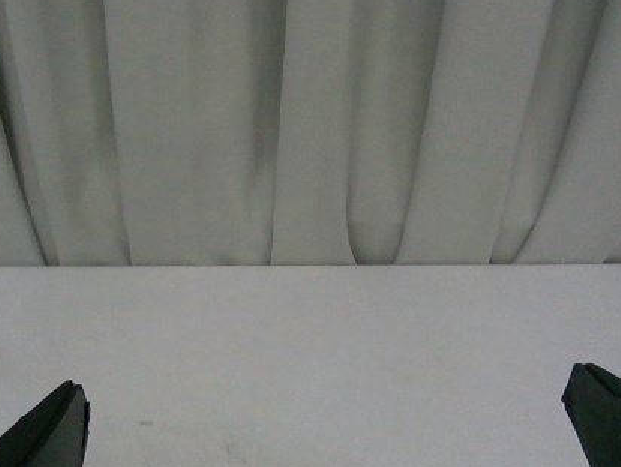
Between point [68, 353] and point [45, 289], what's closest to the camera? Return JSON. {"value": "point [68, 353]"}
What distance separates point [312, 449] from the camera? (Unit: inches) Return JSON. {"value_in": 16.0}
depth of point [282, 248] relative to point [105, 374], how much more
(Unit: inches) Return JSON. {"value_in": 3.0}
At what distance from the camera does point [102, 141] appear? (Unit: inches) Return JSON. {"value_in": 18.5}
depth of point [441, 176]
(Unit: inches) Return JSON. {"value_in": 19.8}
Based on this photo, what's the distance between point [282, 248] and point [105, 374]? (Unit: inches) Return JSON. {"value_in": 7.3}
